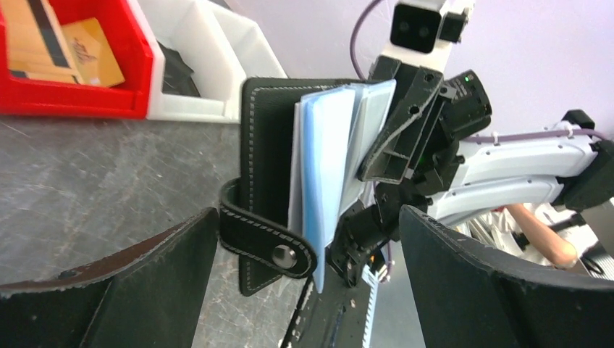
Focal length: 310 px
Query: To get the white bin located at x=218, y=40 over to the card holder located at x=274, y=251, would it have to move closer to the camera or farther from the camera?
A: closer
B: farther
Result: A
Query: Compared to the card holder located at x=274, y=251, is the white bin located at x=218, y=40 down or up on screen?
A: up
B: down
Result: A
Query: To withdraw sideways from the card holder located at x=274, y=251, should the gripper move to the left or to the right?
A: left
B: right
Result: B
